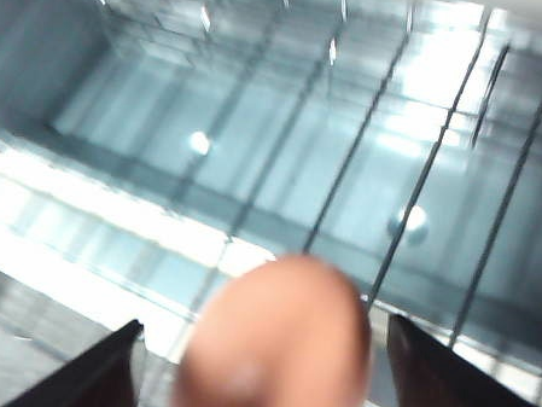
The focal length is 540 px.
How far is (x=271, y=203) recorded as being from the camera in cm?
24.1

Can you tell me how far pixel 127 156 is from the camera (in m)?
0.265

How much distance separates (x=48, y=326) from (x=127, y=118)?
0.107 m

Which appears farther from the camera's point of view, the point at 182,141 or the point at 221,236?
the point at 182,141

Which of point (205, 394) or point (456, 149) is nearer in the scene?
point (205, 394)

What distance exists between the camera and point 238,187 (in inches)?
9.72

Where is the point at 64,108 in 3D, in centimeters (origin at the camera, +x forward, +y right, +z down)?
(27.7, -10.5, -4.9)

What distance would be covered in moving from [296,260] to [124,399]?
0.048 m

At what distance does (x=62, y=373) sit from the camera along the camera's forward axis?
0.094 meters

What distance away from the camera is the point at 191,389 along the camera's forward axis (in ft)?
0.361

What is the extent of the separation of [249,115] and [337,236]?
7.7 cm

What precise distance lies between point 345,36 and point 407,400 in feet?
0.640

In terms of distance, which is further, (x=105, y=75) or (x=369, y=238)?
(x=105, y=75)

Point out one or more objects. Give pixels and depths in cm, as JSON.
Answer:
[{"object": "egg", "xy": [275, 379], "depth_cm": 10.5}]

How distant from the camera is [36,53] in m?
0.261

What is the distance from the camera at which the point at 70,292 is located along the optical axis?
10.00 inches

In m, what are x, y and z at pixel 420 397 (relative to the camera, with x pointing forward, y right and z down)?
(0.100, 0.027, 0.036)

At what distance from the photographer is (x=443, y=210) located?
0.222 meters
